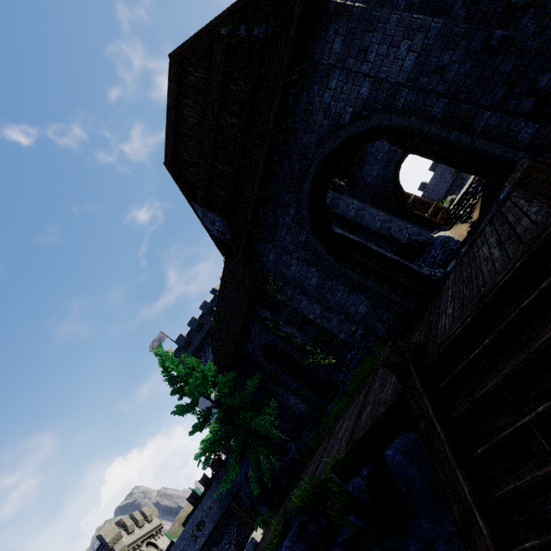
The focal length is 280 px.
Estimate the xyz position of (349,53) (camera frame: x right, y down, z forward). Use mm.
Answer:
(1484, -4416, 5488)

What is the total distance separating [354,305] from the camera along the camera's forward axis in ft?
24.3

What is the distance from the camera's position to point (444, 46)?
15.6 ft

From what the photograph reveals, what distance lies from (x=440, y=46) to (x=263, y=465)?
13.9 meters

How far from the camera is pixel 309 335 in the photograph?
495 inches

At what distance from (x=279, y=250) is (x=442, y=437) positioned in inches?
228

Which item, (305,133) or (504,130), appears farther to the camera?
(305,133)

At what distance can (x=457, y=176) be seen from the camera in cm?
3612

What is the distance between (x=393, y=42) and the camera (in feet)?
16.7

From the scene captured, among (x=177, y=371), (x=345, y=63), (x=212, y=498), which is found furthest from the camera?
(x=212, y=498)

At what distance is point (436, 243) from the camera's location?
43.1ft

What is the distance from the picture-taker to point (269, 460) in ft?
40.2

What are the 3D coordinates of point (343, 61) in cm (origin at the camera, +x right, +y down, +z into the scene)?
(139, -434, 559)

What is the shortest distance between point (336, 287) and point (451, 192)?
3872 cm

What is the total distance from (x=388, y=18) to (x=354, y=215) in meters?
10.2

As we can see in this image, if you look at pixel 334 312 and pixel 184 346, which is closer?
pixel 334 312

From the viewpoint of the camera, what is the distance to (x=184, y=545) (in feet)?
95.2

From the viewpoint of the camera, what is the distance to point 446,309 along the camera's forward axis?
4828 mm

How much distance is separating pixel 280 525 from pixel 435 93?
1155cm

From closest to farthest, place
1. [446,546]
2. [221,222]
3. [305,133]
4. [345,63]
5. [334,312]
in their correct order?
1. [446,546]
2. [345,63]
3. [305,133]
4. [334,312]
5. [221,222]

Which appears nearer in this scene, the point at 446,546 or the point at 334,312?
the point at 446,546

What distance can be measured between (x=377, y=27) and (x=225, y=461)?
3874 centimetres

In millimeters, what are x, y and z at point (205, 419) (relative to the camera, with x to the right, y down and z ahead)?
(-3460, 7111, 13586)
